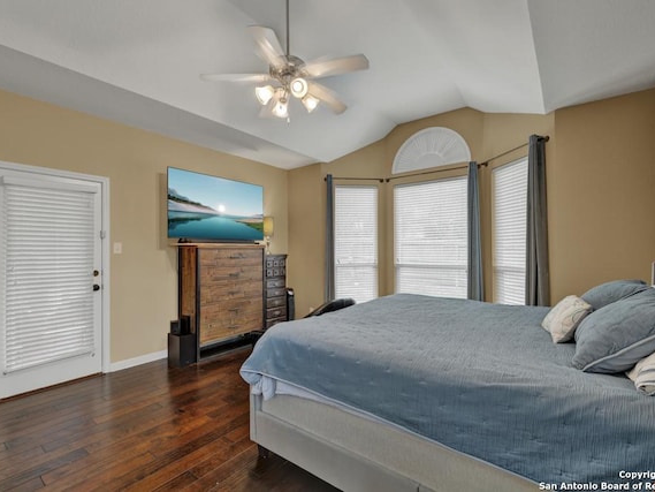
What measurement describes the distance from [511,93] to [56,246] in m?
4.67

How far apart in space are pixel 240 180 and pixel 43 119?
2244mm

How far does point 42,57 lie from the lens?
2350 mm

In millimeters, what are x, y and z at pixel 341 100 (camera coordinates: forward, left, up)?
(2896, -122, 1276)

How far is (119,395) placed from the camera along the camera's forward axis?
291cm

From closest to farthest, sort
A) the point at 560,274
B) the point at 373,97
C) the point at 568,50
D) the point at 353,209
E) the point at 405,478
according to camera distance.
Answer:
1. the point at 405,478
2. the point at 568,50
3. the point at 560,274
4. the point at 373,97
5. the point at 353,209

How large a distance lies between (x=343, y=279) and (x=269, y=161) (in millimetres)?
2172

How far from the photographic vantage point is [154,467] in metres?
1.95

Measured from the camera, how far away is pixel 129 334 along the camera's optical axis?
3.65m

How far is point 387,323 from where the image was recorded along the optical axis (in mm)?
2198

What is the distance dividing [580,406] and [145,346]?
402cm

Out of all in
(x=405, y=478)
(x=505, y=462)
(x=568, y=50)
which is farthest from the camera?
(x=568, y=50)

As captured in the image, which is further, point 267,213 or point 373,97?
point 267,213

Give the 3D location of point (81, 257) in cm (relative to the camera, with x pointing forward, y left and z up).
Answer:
(331, 248, -11)

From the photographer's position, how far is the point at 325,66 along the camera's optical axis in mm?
2423

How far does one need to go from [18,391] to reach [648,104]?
5.90 metres

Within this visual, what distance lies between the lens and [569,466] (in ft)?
3.63

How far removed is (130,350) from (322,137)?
352 centimetres

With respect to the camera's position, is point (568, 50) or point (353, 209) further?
point (353, 209)

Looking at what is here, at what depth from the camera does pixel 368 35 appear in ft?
9.61

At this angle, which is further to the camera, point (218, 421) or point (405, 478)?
point (218, 421)

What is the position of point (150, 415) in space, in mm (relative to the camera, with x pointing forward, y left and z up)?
(2563, 1378, -1315)

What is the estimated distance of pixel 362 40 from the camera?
118 inches
